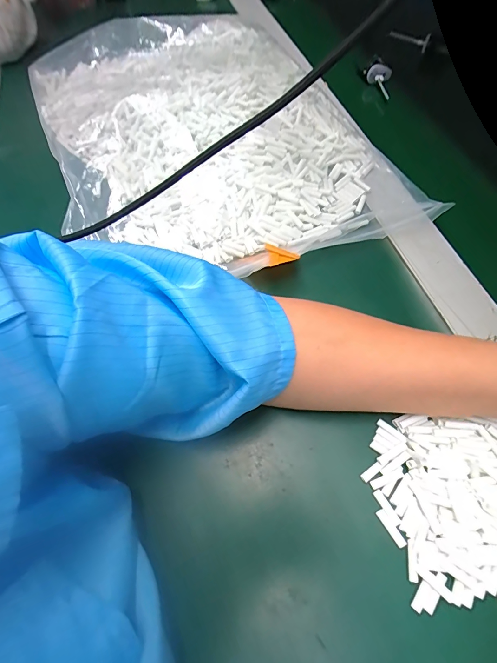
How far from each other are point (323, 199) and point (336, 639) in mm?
354

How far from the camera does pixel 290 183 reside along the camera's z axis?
0.349 m

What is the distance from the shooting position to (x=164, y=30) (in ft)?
1.515

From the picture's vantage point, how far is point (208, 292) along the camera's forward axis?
0.189m

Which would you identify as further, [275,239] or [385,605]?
[275,239]

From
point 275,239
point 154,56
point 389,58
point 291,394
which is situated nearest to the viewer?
point 291,394

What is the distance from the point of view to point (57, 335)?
0.458 feet

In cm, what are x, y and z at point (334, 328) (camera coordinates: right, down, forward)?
(5.5, -0.2, 21.6)

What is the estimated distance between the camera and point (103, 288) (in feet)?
0.517

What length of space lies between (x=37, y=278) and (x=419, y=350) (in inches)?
8.28

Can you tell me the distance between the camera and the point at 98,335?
0.147 m

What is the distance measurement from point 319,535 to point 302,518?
15 mm

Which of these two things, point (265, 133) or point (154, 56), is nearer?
point (265, 133)

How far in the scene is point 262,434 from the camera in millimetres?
247

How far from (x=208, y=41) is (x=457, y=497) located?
1.905ft

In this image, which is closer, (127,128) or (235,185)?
(235,185)

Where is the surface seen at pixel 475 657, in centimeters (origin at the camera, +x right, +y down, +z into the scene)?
(12.4, 17.8, 18.3)

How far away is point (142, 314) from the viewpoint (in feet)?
0.563

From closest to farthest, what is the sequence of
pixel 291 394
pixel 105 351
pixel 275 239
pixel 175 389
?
pixel 105 351 < pixel 175 389 < pixel 291 394 < pixel 275 239

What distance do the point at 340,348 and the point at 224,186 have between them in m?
0.220

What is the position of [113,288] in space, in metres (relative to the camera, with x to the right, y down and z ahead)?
(-0.066, -0.021, 0.163)

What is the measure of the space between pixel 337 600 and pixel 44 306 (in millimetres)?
234

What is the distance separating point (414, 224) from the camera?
328mm
